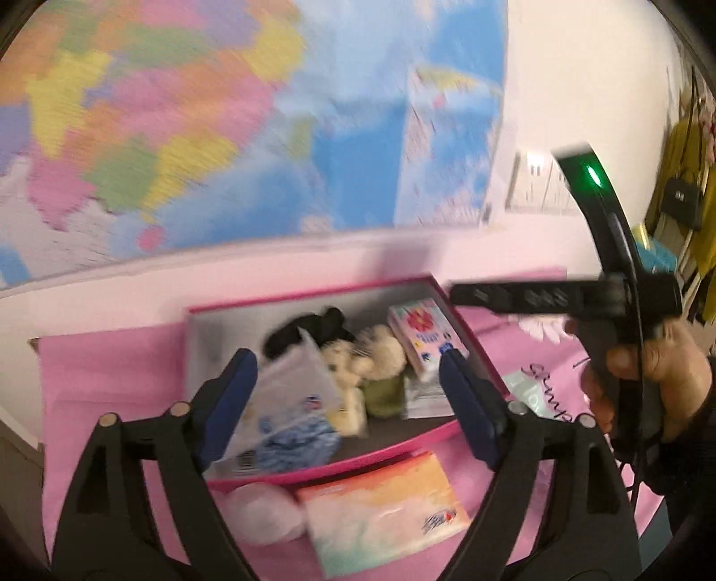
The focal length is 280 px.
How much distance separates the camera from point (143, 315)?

29.3 cm

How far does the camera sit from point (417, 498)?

17.9 cm

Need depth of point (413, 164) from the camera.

27.7 cm

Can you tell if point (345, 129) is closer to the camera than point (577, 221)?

yes

